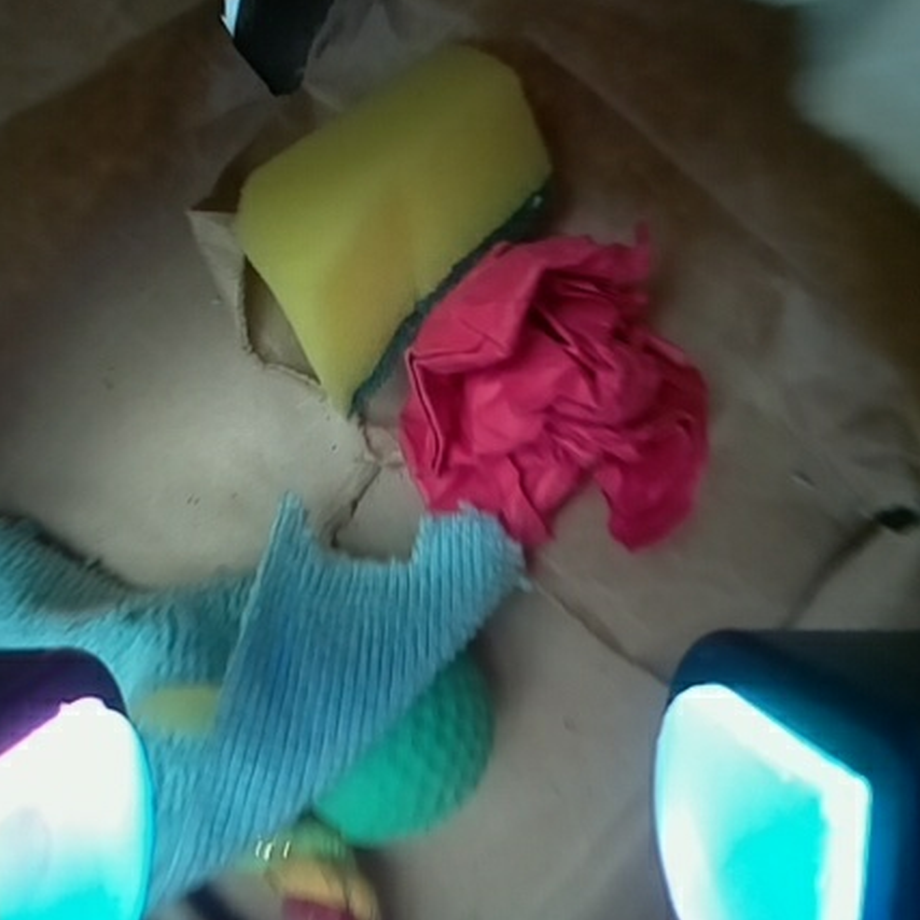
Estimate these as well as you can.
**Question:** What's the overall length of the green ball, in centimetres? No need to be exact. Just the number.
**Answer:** 3

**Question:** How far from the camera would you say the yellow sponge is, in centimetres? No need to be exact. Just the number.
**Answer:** 11

